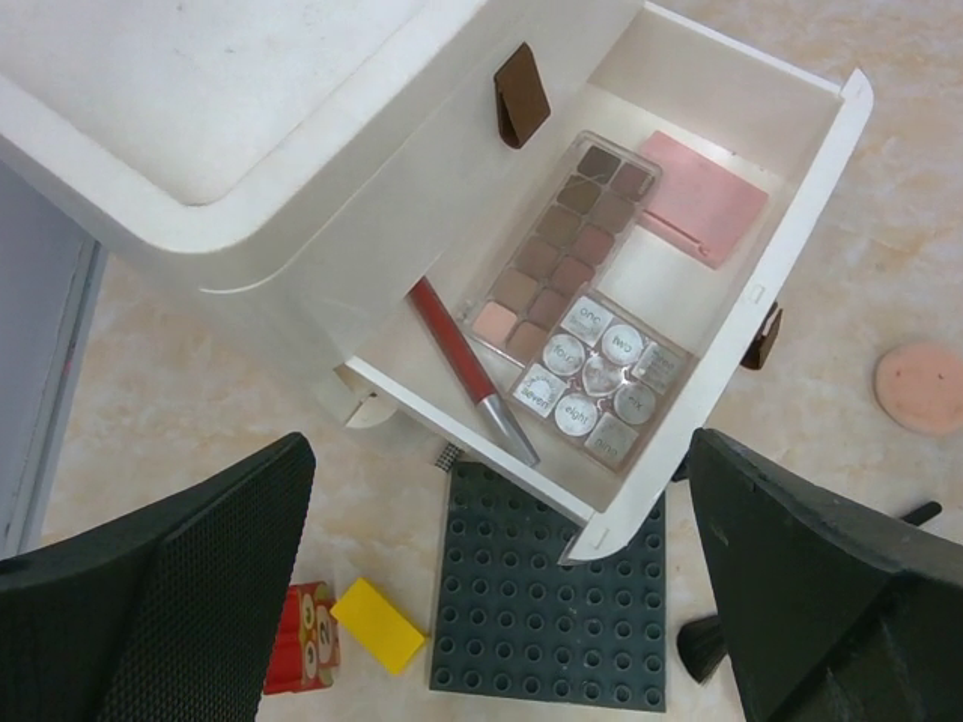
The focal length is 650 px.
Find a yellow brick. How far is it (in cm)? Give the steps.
Position in the image: (367, 615)
Opposite edges: (345, 594), (411, 658)
Apparent size = √((411 − 345)² + (658 − 594)²) = 92 px
True size ≈ 4.9 cm
Distance = focal length × true size ÷ apparent size = 650 × 4.9 ÷ 92 = 34.6 cm
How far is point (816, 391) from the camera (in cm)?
40.6
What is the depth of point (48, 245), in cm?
50.3
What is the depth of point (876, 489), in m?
0.382
